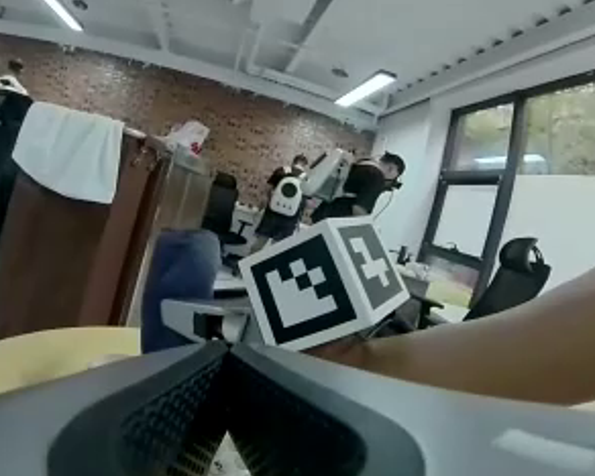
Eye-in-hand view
From this vantage point, how far off is the cloth at pixel [178, 289]? Roughly is fine. The cloth at pixel [178, 289] has a depth from the camera of 0.3 m.
Which is the more distant of the spot at [502, 169] and the spot at [51, 216]? Between the spot at [502, 169] and the spot at [51, 216], the greater distance from the camera belongs to the spot at [502, 169].
Say whether the spot at [310, 114] sits closer to the lens than the spot at [129, 21] does. (yes/no) No
Determine whether the spot at [288, 336] is positioned farther from the camera than the spot at [133, 257]. (yes/no) No
What's the depth to the spot at [388, 108]? Roughly is fine. The distance from the camera to the spot at [388, 108] is 4.2 m.
